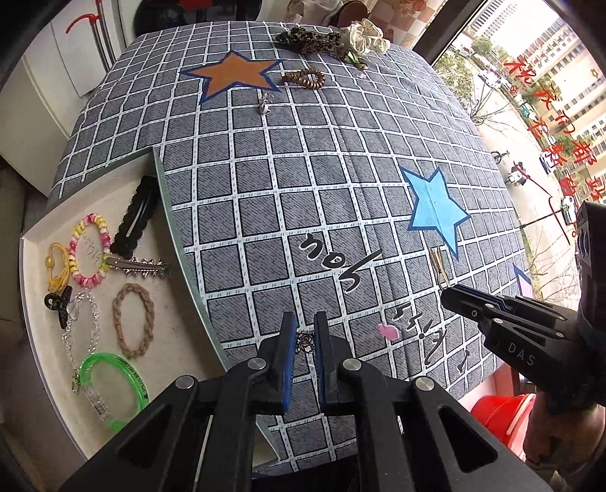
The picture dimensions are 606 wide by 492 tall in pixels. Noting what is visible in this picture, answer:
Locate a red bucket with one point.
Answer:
(504,413)

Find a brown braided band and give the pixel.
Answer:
(133, 322)

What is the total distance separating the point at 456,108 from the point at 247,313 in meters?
0.58

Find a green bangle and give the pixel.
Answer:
(114, 390)

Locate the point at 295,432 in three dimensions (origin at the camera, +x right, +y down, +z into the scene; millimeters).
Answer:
(-10, 160, 171)

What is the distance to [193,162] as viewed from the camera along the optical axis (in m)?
0.21

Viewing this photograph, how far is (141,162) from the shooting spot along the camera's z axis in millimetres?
171

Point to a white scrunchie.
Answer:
[366,38]

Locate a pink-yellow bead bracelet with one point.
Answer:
[91,250]

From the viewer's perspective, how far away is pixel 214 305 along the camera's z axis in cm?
18.4

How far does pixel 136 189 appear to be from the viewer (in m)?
0.18

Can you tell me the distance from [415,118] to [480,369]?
0.41 metres

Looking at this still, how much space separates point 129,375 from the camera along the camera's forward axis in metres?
0.14

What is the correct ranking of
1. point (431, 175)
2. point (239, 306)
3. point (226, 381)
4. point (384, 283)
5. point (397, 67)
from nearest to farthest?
point (226, 381) → point (239, 306) → point (384, 283) → point (431, 175) → point (397, 67)

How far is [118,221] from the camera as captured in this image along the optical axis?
0.17 m

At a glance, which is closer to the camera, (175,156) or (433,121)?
(175,156)

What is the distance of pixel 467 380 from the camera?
0.737ft

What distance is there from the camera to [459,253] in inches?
10.27

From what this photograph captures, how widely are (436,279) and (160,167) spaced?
0.31 m

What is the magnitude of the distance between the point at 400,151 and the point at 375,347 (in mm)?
249

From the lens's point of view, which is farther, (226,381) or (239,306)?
(239,306)

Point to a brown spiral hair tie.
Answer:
[305,78]

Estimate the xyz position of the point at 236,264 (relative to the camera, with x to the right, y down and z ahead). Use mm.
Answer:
(-60, 5, 196)
